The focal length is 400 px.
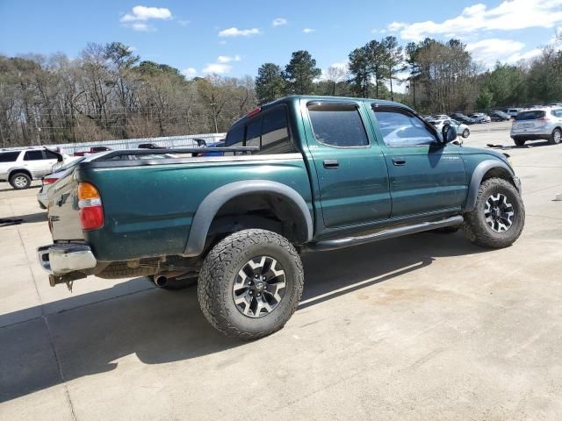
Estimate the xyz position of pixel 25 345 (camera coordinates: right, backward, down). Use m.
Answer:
(-2.17, -3.40, 1.14)

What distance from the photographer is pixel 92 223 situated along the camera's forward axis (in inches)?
103

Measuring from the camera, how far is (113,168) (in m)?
2.63

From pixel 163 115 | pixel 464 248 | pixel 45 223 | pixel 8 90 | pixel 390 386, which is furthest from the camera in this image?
pixel 163 115

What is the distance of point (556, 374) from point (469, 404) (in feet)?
2.08

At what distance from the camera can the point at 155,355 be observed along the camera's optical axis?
306 centimetres

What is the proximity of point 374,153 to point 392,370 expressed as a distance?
2038mm

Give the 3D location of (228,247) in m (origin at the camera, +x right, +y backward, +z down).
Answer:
(-0.39, -2.96, 0.28)

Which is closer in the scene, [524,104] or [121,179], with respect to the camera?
[121,179]

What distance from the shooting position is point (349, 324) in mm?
3213

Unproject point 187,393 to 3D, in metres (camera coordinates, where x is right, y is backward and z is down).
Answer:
(-0.59, -2.53, 1.15)

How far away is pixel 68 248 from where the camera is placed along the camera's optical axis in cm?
264

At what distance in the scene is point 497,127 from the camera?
41281 mm

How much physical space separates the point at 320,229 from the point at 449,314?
1244mm

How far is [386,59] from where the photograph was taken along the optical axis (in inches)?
3098

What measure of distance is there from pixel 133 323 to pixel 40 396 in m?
1.10

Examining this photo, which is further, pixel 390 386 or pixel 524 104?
pixel 524 104

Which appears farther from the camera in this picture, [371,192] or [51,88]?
[51,88]

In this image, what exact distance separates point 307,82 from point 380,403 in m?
74.0

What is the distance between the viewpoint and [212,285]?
2.88 meters

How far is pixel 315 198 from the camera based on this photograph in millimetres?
3420

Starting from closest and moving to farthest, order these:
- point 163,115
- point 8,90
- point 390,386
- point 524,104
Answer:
1. point 390,386
2. point 8,90
3. point 163,115
4. point 524,104

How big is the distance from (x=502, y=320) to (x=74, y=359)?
332 centimetres
